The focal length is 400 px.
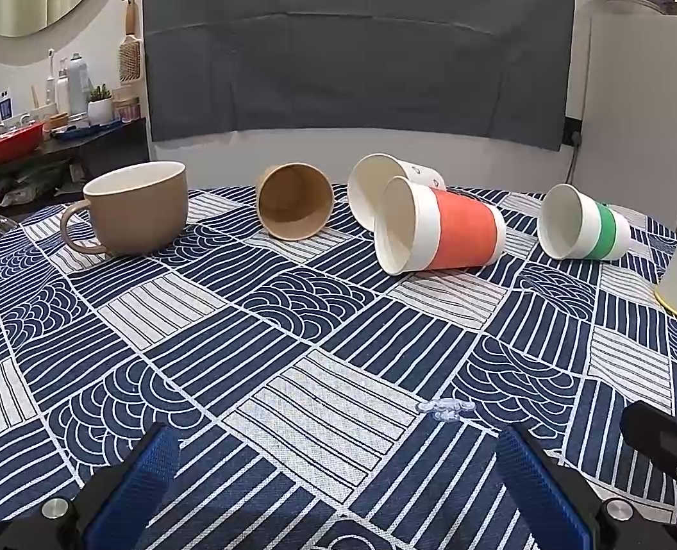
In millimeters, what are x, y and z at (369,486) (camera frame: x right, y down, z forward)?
(13, 87, 146)

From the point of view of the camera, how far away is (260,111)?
3.044 feet

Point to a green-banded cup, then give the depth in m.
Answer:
(583, 223), 0.308 m

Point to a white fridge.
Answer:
(676,121)

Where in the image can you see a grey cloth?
(356, 32)

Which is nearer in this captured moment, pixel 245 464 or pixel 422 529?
pixel 422 529

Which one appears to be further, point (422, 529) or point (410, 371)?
point (410, 371)

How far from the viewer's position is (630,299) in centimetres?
29.1

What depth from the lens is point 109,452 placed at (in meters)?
0.15

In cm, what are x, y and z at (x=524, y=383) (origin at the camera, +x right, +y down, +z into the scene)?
(10.5, 5.9, 19.9)

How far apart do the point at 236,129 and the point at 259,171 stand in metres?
0.13

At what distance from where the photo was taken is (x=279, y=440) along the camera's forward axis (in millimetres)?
165

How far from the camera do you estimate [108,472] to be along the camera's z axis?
74 millimetres

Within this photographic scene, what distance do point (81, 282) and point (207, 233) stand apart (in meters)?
0.13

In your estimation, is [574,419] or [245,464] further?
[574,419]

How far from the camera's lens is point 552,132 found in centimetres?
99.1

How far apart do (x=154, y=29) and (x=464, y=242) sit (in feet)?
3.19

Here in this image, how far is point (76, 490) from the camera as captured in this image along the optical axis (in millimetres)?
127

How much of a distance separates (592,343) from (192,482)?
10.36 inches

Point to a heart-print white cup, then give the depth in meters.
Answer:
(368,188), 0.377 meters

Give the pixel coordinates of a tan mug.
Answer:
[138, 208]

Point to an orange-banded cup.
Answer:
[439,227]

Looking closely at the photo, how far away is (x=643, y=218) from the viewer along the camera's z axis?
1.650ft
